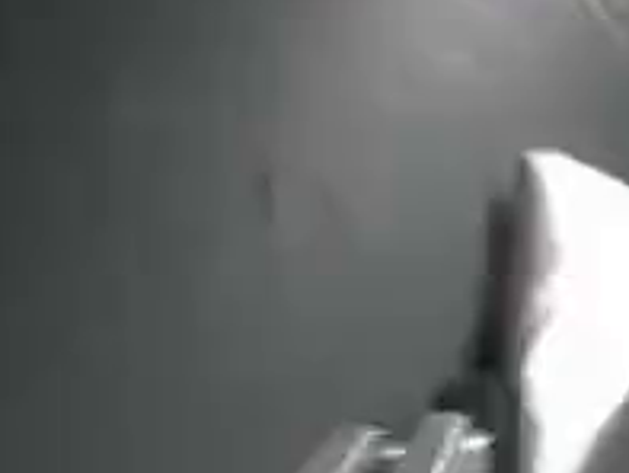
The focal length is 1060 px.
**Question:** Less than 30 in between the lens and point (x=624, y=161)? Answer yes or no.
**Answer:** Yes

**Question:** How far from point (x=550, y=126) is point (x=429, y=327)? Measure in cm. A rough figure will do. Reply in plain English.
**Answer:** Point (x=429, y=327) and point (x=550, y=126) are 14 cm apart.

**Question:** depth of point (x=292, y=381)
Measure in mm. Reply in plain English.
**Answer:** The camera sees point (x=292, y=381) at a depth of 217 mm.

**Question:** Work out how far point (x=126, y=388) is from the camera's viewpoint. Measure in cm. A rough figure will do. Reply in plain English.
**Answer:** The distance between the lens and point (x=126, y=388) is 20 cm.

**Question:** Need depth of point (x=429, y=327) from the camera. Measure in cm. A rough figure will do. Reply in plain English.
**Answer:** Point (x=429, y=327) is at a depth of 25 cm.

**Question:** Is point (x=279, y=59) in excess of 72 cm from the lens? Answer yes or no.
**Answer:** No

